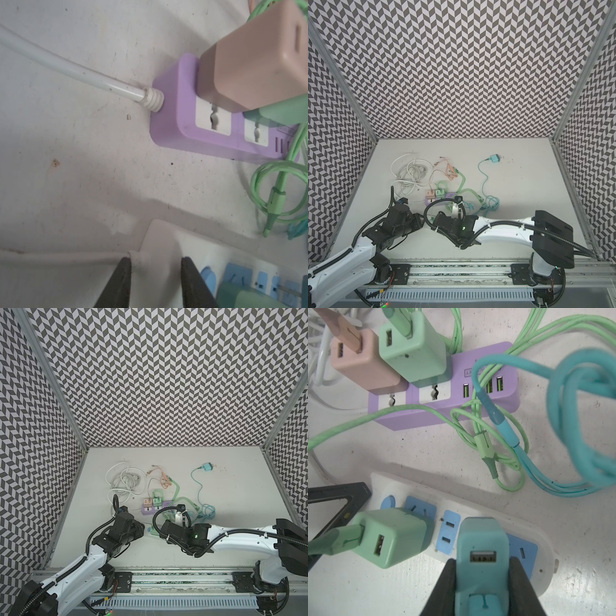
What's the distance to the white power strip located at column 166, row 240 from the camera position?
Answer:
10.0 centimeters
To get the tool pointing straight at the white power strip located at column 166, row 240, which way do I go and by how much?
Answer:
0.9 centimeters right, 0.9 centimeters up
